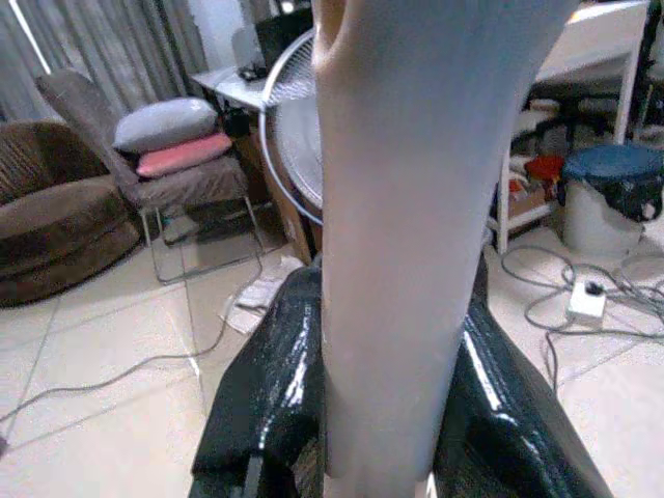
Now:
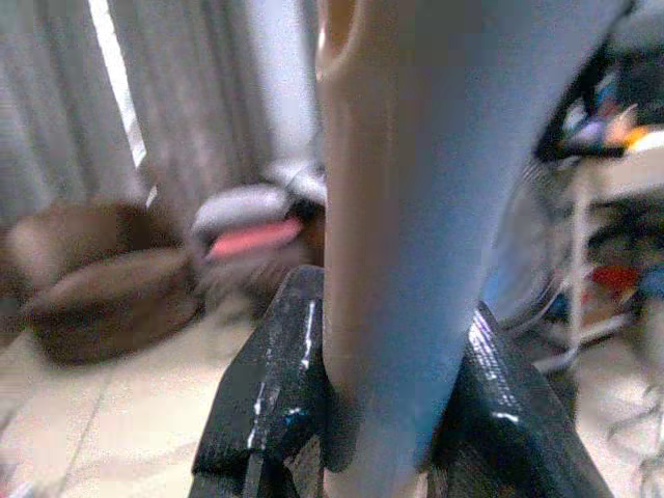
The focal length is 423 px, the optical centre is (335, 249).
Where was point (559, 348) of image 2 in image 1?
hidden
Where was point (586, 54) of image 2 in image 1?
out of view
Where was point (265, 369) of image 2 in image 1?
on the gripper
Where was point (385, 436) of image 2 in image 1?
moved
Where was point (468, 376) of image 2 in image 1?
on the gripper
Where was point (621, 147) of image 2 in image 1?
hidden
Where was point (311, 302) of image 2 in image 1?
on the gripper
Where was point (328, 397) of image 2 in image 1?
on the gripper
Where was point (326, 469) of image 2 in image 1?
on the gripper
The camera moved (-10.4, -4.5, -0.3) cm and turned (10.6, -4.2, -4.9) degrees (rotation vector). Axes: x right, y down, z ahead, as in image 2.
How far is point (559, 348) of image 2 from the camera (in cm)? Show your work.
In image 1: hidden, so can't triangulate
Depth ≈ 92.2 cm
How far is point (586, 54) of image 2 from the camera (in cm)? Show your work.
In image 1: out of view, so can't triangulate
Depth ≈ 5.2 cm
